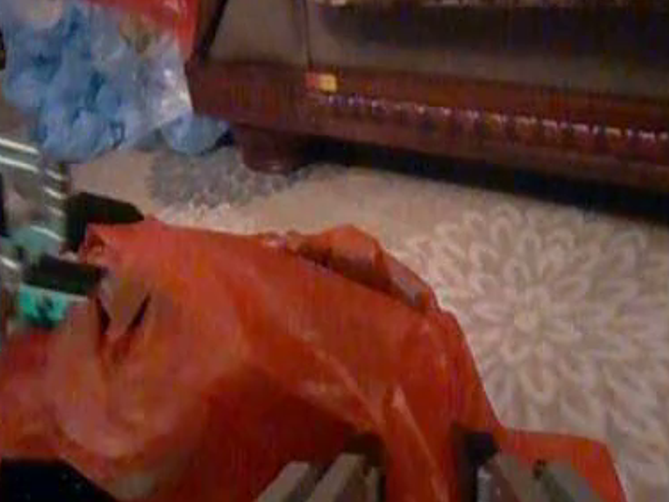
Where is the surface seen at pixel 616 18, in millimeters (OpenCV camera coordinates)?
(335, -206, 662)

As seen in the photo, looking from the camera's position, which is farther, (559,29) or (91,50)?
(91,50)

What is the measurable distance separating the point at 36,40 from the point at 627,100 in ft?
3.611

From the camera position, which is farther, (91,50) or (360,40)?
(91,50)

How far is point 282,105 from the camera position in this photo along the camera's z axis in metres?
0.976

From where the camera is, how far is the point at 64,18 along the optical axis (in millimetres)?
1198

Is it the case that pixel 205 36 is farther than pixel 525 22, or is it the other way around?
pixel 205 36

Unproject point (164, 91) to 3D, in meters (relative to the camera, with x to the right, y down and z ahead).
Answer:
(-0.323, -0.228, 1.137)

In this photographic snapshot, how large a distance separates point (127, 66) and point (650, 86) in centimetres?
97.5

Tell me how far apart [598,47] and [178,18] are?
0.755 metres

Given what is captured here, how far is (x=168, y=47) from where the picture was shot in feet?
3.716

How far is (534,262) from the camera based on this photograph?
2.544ft

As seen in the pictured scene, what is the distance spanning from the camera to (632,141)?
0.695m

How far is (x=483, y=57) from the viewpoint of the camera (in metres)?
0.774

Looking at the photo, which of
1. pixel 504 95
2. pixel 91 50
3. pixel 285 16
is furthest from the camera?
pixel 91 50

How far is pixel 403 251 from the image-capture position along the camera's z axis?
83.6cm

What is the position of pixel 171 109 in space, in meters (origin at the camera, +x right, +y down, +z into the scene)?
(-0.307, -0.201, 1.127)

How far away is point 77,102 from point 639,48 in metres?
1.065

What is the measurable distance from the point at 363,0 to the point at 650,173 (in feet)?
1.303

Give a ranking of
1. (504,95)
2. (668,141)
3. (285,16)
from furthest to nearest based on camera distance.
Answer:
(285,16), (504,95), (668,141)

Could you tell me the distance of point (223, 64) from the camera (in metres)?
1.018

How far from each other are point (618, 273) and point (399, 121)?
0.350 meters

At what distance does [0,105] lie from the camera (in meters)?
1.618
